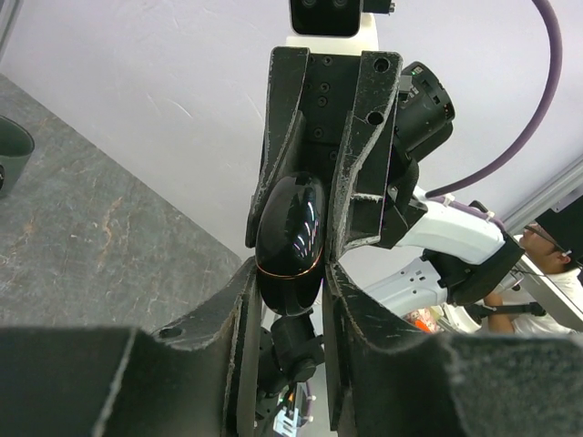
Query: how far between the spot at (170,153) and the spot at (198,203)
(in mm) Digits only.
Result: 122
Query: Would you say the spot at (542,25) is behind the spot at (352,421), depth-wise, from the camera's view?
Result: Yes.
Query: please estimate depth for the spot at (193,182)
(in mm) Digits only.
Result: 777
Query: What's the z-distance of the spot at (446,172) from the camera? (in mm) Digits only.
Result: 715
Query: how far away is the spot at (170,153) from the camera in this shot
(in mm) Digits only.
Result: 756
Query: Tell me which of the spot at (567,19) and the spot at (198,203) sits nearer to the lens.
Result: spot at (567,19)
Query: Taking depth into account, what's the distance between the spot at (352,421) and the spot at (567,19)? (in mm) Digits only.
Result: 780
